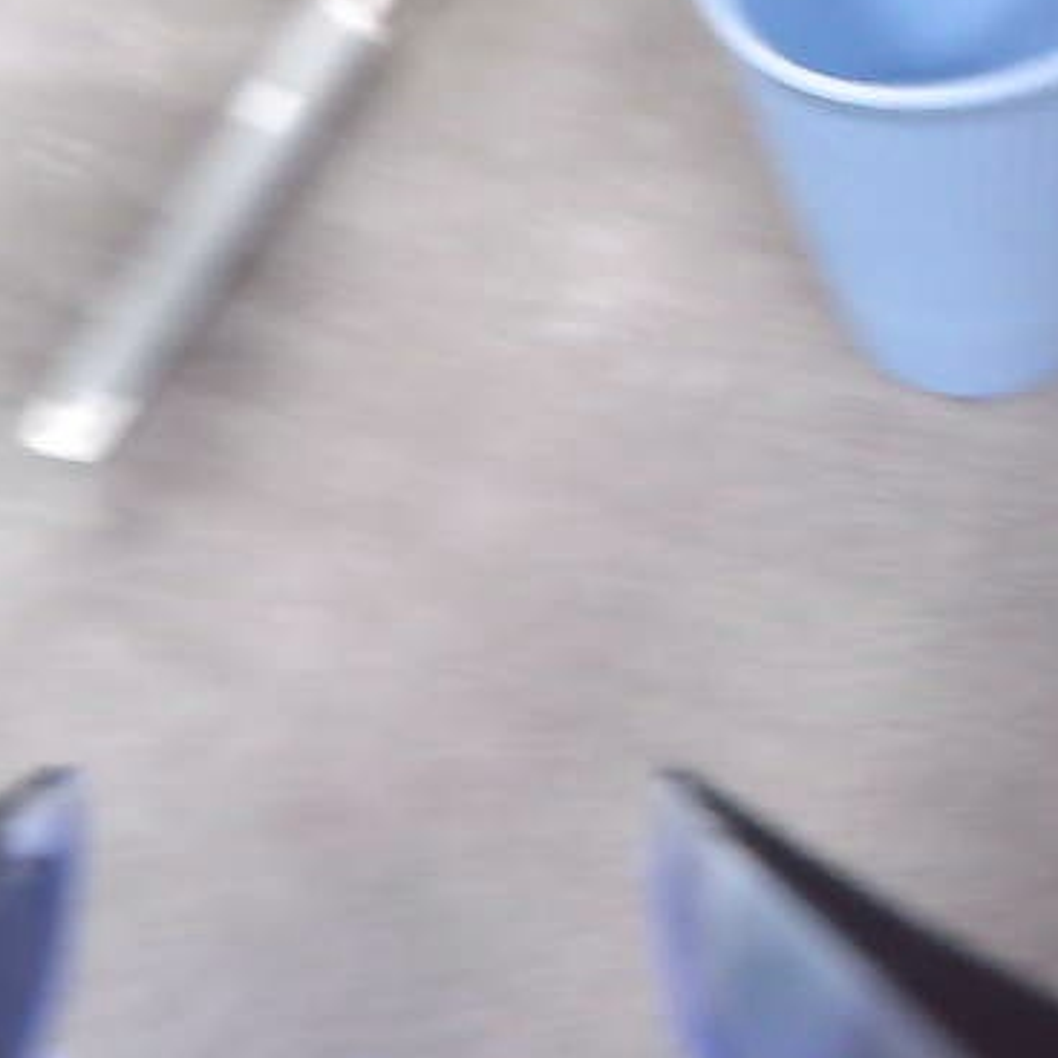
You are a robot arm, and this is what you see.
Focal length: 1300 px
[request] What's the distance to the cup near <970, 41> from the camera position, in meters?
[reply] about 0.270 meters
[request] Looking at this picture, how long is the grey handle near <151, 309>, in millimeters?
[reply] about 165 millimeters
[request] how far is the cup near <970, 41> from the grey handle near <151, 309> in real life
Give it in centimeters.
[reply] about 22.6 centimeters
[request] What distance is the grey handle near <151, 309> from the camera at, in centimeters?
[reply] about 39.0 centimeters
